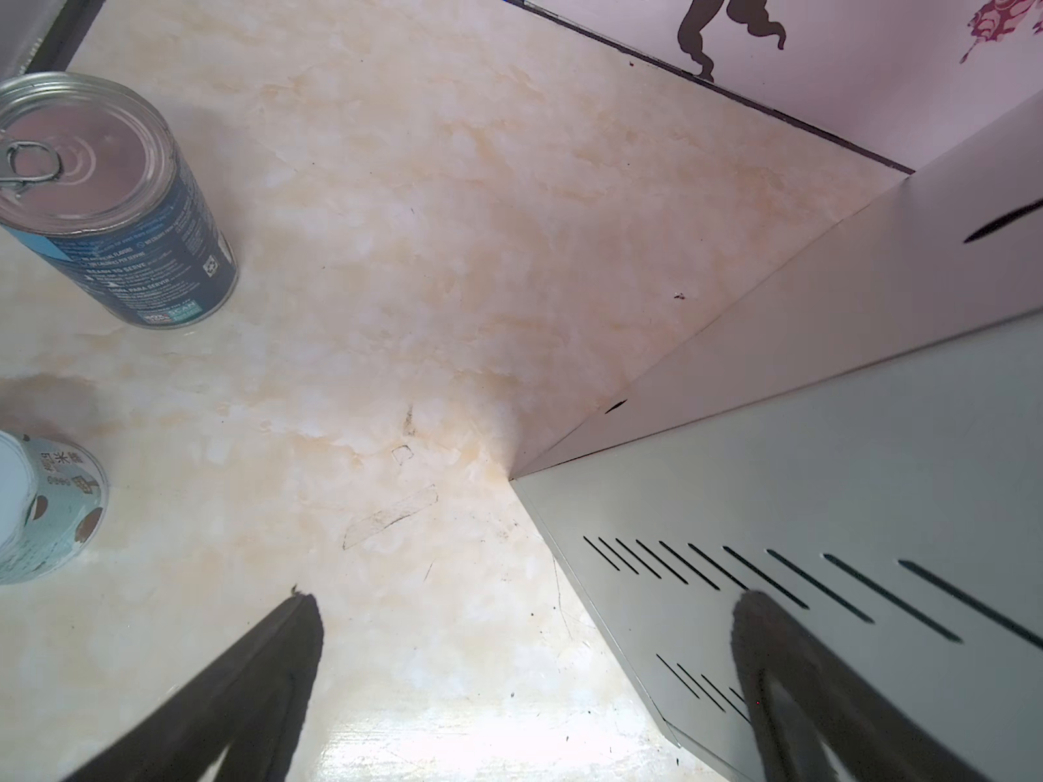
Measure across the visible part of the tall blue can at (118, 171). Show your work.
Actual size ≈ 8.6 cm
Edge pixels: (49, 262), (161, 116)
Size in pixels = √((161 - 49)² + (262 - 116)²) = 184 px
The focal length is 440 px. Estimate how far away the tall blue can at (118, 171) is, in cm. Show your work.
Depth = focal length · actual size / size in pixels = 440 · 8.6 / 184 = 20.6 cm
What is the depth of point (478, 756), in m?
0.283
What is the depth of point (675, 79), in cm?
53.9
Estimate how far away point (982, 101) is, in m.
0.598
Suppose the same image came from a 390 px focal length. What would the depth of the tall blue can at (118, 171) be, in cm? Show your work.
Depth = focal length · actual size / size in pixels = 390 · 8.6 / 184 = 18.2 cm
